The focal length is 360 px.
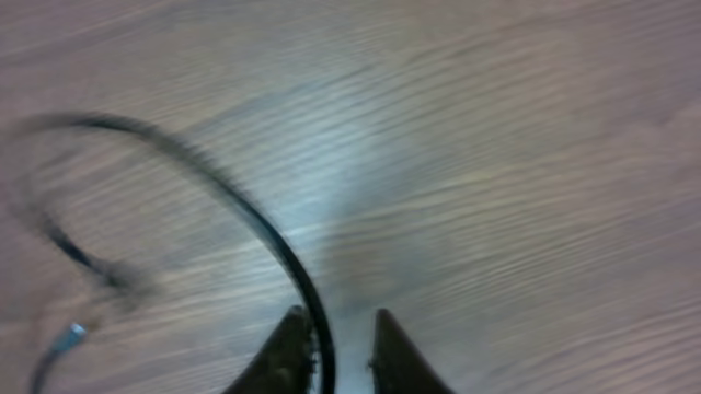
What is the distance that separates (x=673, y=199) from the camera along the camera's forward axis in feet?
1.037

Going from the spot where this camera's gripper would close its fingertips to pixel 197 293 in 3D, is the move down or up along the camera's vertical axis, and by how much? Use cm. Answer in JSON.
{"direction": "down", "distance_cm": 4.8}

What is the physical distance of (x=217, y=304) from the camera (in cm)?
29.9

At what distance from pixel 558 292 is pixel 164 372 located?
0.343 meters

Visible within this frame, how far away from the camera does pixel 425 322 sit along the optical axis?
0.304 meters

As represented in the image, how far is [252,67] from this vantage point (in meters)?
0.310

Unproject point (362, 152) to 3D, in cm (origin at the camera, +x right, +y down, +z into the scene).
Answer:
(1.3, -3.7, 30.9)

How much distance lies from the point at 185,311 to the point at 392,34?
299 mm

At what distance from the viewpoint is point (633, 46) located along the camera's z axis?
32.2cm

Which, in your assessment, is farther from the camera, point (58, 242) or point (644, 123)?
point (644, 123)

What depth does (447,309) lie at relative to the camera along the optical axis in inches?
12.01

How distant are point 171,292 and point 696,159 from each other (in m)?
0.478

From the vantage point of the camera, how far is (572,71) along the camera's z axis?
0.319 meters

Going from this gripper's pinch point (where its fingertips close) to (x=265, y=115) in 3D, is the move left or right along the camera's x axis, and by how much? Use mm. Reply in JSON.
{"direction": "left", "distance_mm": 71}

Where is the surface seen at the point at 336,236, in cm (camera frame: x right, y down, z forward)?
(-0.9, 3.6, 30.5)

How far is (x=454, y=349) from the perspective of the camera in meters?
0.304

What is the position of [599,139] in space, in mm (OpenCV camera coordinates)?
(227, -50, 317)

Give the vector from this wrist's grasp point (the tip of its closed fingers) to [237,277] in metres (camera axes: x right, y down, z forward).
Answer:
(-0.093, 0.035, 0.206)

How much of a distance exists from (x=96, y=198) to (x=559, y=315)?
41.1cm

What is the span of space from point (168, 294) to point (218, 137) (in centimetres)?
14.0

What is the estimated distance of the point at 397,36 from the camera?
0.315 metres

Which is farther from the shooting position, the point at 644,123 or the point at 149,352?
the point at 644,123

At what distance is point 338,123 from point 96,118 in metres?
0.208

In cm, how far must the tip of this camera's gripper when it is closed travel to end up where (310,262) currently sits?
21.2
